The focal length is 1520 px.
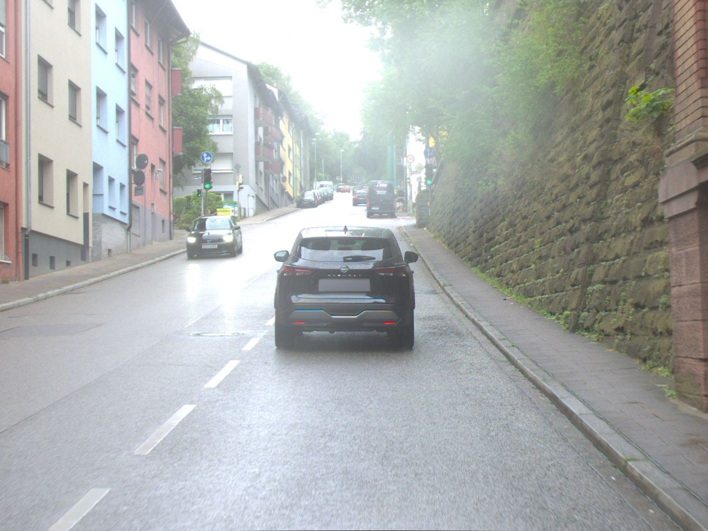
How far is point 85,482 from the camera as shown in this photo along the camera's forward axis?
32.2ft

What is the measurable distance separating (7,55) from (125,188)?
16.6 metres

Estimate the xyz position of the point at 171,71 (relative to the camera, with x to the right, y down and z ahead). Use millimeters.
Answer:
(-7883, -8331, 65394)

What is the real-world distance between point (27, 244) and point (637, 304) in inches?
949

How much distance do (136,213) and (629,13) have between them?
34176 millimetres

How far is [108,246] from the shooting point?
50874mm

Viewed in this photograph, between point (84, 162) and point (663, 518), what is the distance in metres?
38.0

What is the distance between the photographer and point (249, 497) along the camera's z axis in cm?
915

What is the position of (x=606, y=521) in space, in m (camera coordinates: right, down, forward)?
(1.40, 1.42, 8.43)

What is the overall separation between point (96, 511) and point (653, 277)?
9745 mm

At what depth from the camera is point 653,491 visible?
920cm

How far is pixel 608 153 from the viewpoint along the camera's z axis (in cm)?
2217

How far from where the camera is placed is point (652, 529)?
327 inches

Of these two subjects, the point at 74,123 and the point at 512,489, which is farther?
the point at 74,123

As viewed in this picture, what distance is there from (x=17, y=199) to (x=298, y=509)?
3008 cm

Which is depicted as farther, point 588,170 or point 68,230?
point 68,230

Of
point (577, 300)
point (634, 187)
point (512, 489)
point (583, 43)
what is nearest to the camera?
point (512, 489)

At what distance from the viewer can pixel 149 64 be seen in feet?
195

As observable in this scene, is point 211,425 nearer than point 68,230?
Yes

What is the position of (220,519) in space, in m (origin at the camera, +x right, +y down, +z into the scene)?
(-0.74, 1.41, 8.45)

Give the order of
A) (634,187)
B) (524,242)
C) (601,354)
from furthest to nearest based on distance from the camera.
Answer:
(524,242)
(634,187)
(601,354)

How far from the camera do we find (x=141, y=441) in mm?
11583

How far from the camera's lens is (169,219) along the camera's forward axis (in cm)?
6446
